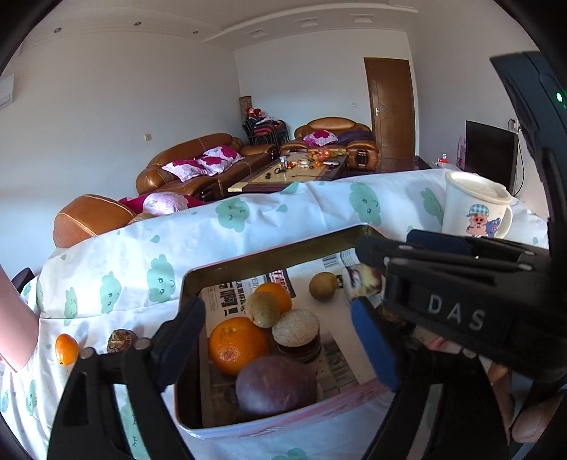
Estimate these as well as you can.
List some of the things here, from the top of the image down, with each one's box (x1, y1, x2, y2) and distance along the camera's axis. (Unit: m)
1. brown leather sofa: [280, 117, 379, 171], 2.853 m
2. brown leather sofa: [136, 133, 277, 201], 2.083 m
3. newspaper: [200, 249, 376, 428], 0.141 m
4. small brown-green fruit: [309, 272, 338, 302], 0.194 m
5. orange tangerine: [255, 282, 292, 314], 0.175 m
6. small brown-green fruit: [245, 292, 280, 328], 0.146 m
7. cork-topped brown cylinder: [272, 310, 321, 363], 0.140 m
8. orange tangerine: [208, 317, 270, 375], 0.135 m
9. dark brown dried fruit: [107, 329, 137, 353], 0.156 m

